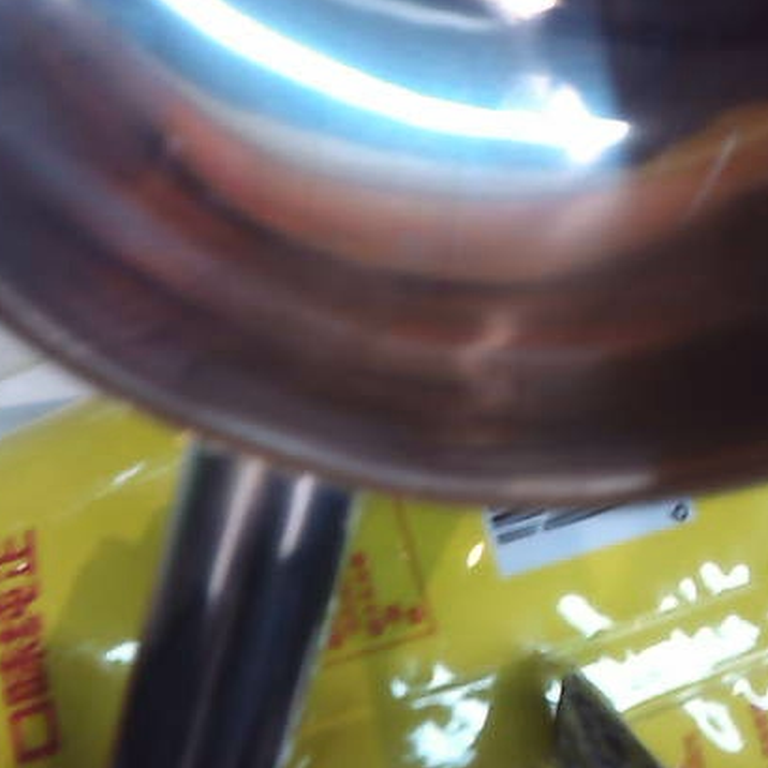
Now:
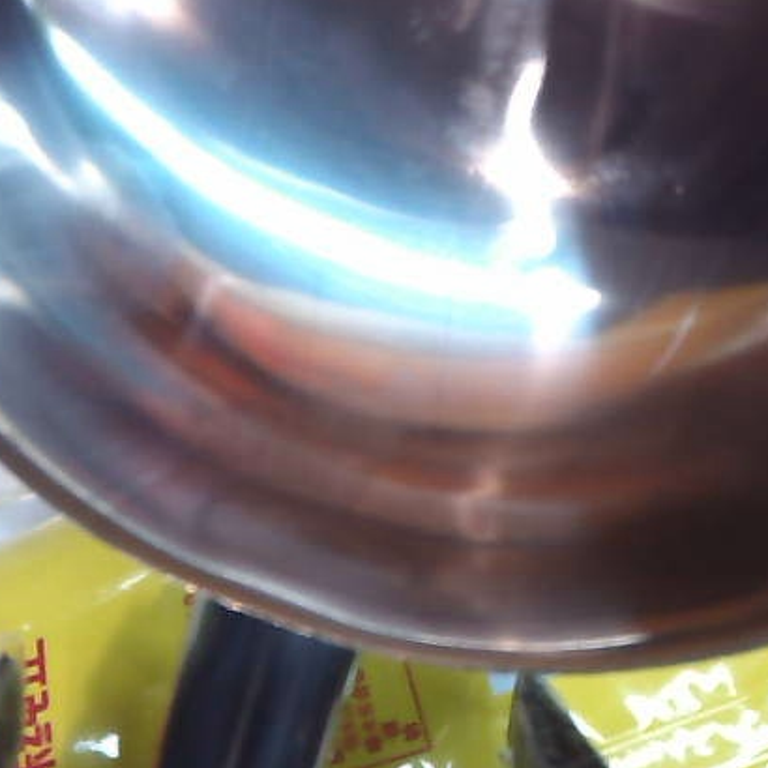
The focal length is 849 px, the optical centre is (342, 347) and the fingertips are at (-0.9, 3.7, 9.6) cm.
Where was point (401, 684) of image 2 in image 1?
[404, 565]
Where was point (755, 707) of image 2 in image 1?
out of view
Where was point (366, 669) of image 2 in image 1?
[365, 551]
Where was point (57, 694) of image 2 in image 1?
[46, 585]
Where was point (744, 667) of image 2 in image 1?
[763, 550]
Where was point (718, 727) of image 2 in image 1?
[735, 613]
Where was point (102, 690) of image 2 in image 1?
[93, 584]
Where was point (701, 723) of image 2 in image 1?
[717, 609]
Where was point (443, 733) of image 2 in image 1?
[447, 615]
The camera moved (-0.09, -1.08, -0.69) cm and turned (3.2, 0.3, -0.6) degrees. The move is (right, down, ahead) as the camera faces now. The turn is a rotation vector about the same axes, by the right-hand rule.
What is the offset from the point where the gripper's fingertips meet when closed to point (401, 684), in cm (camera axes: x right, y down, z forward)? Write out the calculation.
In image 1: (404, 565)
Lens distortion: small
With the camera's turn undone = (404, 565) rotated by (-3.2, -0.3, 0.6) degrees = (398, 617)
Disparity in y = 617 - 684 = -67 px
Pixels from centre = 617 - 347 = 270 px
Depth = (focal length * move down - pixels from centre * move ahead) / disparity = (849 * (-1.08) - 270 * (-0.69)) / (-67) = (-916.92 - (-186.3)) / (-67) = -730.62 / (-67) = 10.9 cm
Right of the camera = (x - centre x) * depth / focal length = (401 - 342) * 10.9 / 849 = 0.8 cm
Down from the camera = (y - centre y) * depth / focal length = (684 - 347) * 10.9 / 849 = 4.3 cm
From the fingertips = (right, down, depth) - fingertips = (0.8, 4.3, 10.9) - (-0.9, 3.7, 9.6) = (1.7, 0.6, 1.3) cm
Between the fingers? maybe
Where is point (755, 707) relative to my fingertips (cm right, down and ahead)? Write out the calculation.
In image 1: out of view, so can't triangulate
Depth by eye ~ 12.4 cm
Right of the camera = (x - centre x) * depth / focal length = (755 - 342) * 12.4 / 849 = 6.0 cm
Down from the camera = (y - centre y) * depth / focal length = (707 - 347) * 12.4 / 849 = 5.3 cm
From the fingertips = (right, down, depth) - fingertips = (6.0, 5.3, 12.4) - (-0.9, 3.7, 9.6) = (6.9, 1.6, 2.8) cm
Between the fingers? no
